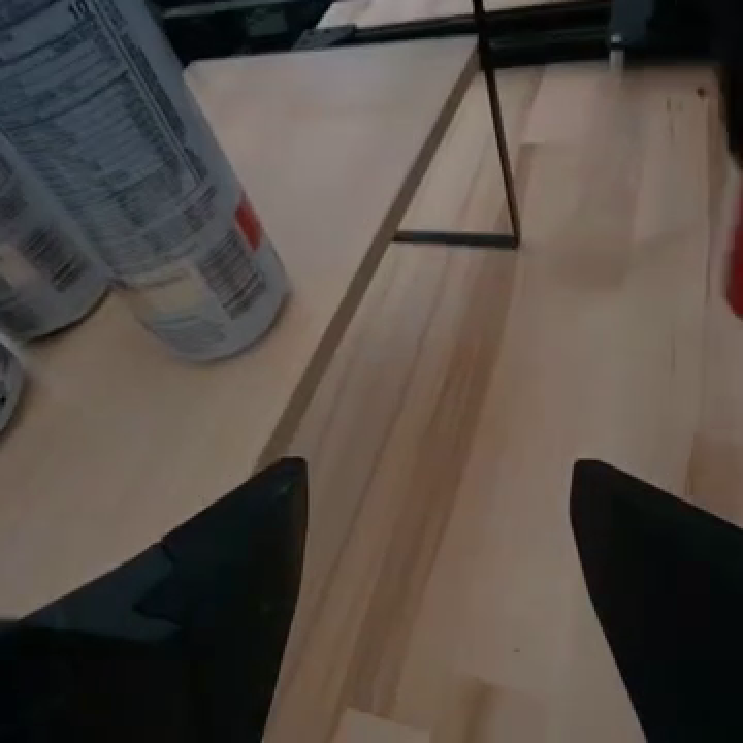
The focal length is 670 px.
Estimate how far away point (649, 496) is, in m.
0.090
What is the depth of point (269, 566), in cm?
8.0
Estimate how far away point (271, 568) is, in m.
0.082
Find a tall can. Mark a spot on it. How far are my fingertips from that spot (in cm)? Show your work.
Where the fingertips would meet: at (446, 495), depth ~ 11.0 cm
Tall can: at (65, 65), depth ~ 16.3 cm
Ahead = object depth - fingertip depth = 16.3 - 11.0 = 5.3 cm
Right of the fingertips ~ -8.9 cm
Down from the fingertips ~ -9.6 cm
Total distance = sqrt(ahead**2 + right**2 + down**2) = sqrt(5.3**2 + (-8.9)**2 + (-9.6)**2) = 14.1 cm
